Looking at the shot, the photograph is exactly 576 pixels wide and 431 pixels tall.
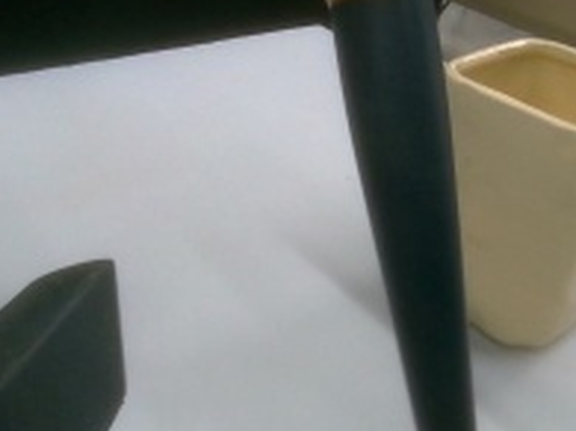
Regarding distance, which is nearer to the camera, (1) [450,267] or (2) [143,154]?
(1) [450,267]

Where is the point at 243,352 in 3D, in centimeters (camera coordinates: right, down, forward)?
(-1.8, 5.8, 26.7)

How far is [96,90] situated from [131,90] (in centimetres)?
2.4

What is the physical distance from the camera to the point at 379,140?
0.104 meters

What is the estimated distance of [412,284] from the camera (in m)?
0.106

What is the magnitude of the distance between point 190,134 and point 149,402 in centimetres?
22.0

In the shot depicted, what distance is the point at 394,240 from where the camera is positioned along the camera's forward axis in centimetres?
10.6

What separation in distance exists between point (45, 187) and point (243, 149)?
4.77 inches

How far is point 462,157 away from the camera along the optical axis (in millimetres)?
254

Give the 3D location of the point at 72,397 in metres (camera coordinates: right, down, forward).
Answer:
(-0.028, 0.023, 0.082)

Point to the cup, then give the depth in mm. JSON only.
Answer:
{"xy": [553, 187], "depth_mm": 227}

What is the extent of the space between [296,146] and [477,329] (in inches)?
7.22

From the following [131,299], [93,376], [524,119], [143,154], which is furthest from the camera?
[143,154]

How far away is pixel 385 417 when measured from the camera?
0.243m

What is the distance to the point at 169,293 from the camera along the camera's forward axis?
294mm

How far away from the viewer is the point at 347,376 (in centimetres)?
25.9

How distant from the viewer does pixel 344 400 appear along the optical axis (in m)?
0.249

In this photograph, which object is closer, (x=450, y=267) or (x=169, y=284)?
(x=450, y=267)
